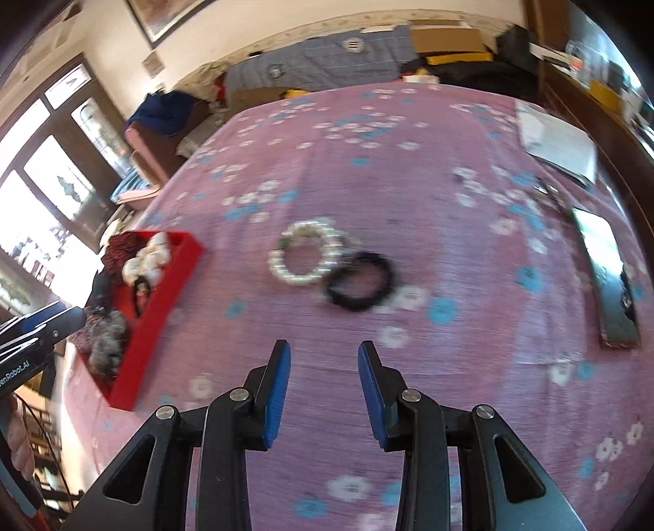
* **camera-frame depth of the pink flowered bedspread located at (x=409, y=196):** 24.9 centimetres
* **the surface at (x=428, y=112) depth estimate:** 33.6 centimetres
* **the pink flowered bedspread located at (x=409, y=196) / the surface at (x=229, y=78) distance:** 205.8 centimetres
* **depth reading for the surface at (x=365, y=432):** 15.2 centimetres
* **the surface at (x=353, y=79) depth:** 111.0 centimetres
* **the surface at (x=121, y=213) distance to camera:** 228.1 centimetres
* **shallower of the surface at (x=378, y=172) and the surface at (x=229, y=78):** the surface at (x=378, y=172)
